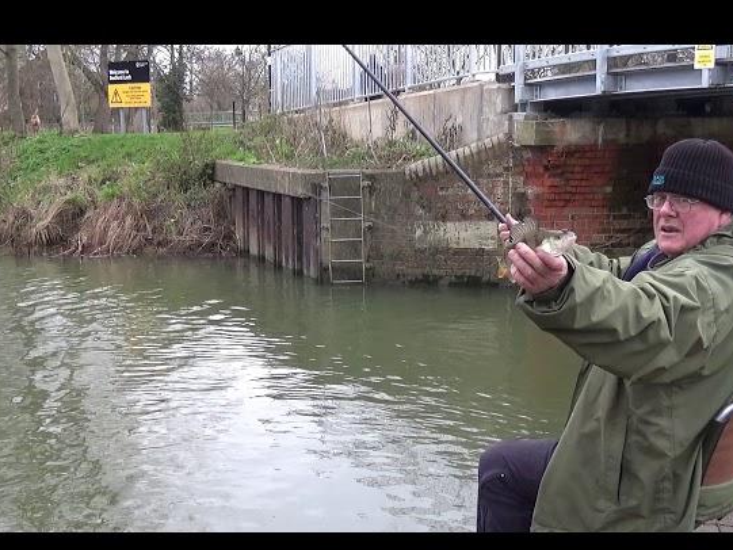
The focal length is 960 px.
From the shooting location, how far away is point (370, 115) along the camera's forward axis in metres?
17.7

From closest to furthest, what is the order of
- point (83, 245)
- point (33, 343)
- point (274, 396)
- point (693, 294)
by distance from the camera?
point (693, 294)
point (274, 396)
point (33, 343)
point (83, 245)

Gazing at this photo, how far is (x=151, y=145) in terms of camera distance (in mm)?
23521

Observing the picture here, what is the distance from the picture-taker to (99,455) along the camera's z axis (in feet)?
24.1

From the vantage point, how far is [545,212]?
1403 centimetres

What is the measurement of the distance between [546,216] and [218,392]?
22.1 feet

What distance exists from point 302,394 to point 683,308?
6798 mm

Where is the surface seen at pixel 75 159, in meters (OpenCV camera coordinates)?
(-7.31, -2.91, 23.99)

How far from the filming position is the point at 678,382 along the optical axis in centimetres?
264

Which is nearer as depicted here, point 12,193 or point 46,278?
point 46,278

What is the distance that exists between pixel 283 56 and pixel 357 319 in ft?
46.2

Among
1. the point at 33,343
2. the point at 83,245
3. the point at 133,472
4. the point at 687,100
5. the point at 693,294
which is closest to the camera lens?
the point at 693,294

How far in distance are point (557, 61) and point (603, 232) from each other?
2940 mm

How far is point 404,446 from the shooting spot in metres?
7.52

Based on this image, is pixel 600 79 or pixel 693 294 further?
pixel 600 79

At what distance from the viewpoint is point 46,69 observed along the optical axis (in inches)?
1705

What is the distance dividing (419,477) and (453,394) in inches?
89.9

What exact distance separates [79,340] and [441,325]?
14.5ft

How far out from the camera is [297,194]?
15.1 metres

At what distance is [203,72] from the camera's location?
46574 millimetres

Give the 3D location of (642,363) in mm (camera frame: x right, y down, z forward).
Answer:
(717, 230, 2479)

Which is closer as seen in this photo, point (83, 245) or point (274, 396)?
point (274, 396)

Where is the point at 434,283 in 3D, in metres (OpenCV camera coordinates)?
(1.02, 0.13, 14.39)
